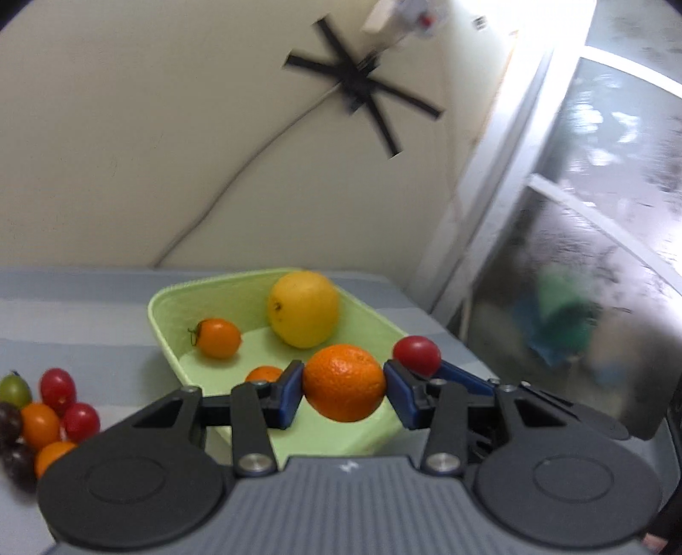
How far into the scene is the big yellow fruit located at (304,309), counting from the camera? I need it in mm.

244 mm

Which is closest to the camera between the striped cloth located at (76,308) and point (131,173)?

the striped cloth located at (76,308)

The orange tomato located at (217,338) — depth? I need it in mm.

216 mm

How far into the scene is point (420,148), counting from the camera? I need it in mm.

408 mm

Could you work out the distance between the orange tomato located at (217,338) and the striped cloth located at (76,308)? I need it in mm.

151 mm

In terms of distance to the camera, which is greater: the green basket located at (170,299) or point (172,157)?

point (172,157)

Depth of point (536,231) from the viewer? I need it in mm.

432 mm

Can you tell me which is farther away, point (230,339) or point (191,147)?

point (191,147)

